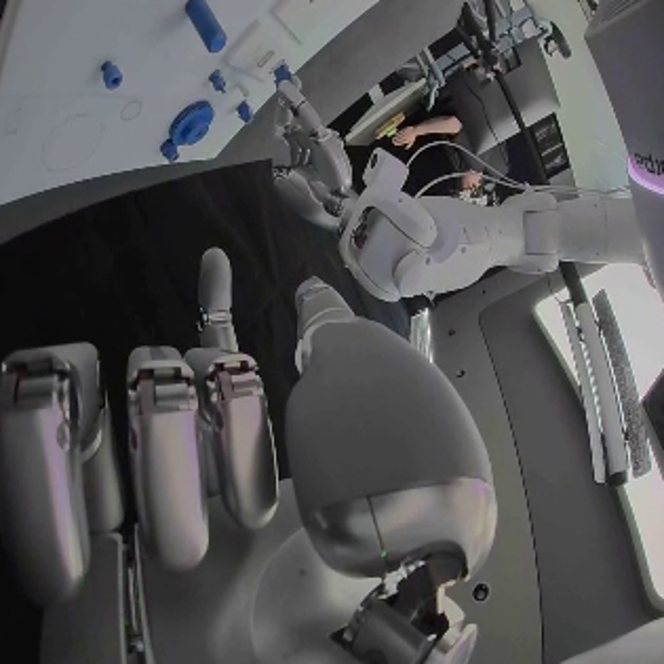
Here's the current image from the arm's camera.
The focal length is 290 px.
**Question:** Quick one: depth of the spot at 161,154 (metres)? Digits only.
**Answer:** 0.280

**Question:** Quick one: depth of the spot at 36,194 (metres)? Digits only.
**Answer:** 0.156

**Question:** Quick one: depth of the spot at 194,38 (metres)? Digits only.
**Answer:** 0.163

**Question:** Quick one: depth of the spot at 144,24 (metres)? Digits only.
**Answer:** 0.115

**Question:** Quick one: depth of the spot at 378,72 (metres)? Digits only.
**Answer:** 0.599

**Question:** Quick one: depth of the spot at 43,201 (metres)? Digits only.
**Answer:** 0.170

